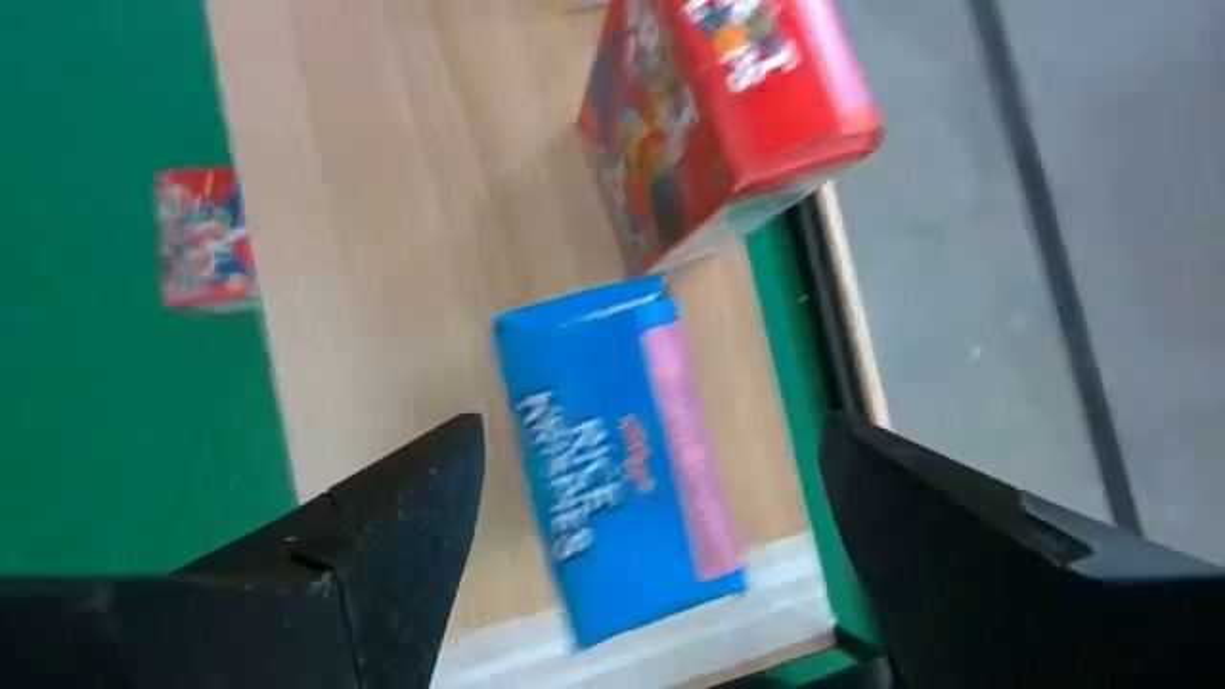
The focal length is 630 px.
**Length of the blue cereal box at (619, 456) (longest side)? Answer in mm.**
Approx. 70 millimetres

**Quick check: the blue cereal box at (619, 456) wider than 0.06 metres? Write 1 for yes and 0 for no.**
0

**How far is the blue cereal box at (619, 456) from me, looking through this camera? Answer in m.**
Approx. 0.132 metres

